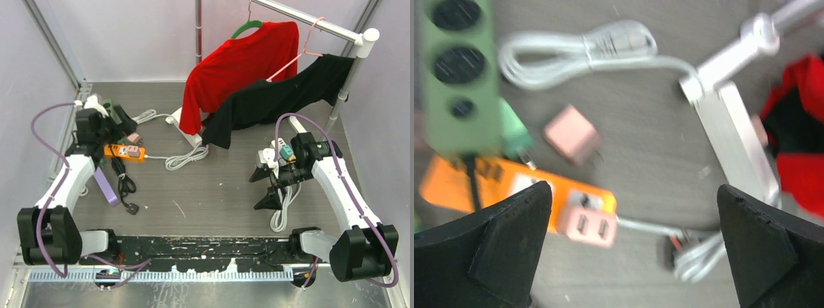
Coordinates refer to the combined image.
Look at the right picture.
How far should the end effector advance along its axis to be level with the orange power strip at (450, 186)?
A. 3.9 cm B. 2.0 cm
A
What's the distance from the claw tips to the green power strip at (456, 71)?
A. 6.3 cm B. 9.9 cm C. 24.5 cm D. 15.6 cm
D
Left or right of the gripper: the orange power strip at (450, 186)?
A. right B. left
B
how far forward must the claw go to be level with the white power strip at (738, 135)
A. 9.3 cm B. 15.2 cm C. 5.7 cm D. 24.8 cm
B
